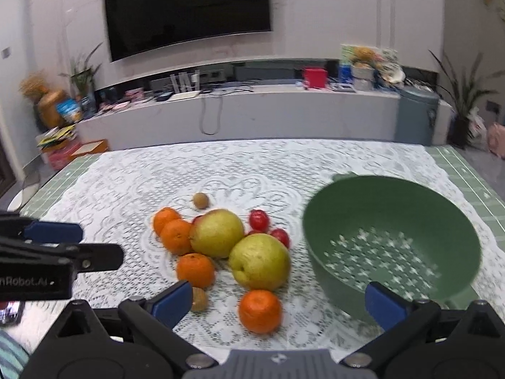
What's the range from the camera to the colander? A rough figure will do.
Answer: The camera is 35 centimetres from the colander.
Give me the width of the orange, please. A rough figure will do.
Answer: 4 centimetres wide.
Depth estimate for the pear, please. A rough figure will do.
Answer: Approximately 26 centimetres.
Tell me how far it is between the colander at column 391, row 236 and the orange at column 260, row 311. A rough figure will do.
Answer: They're about 21 centimetres apart.
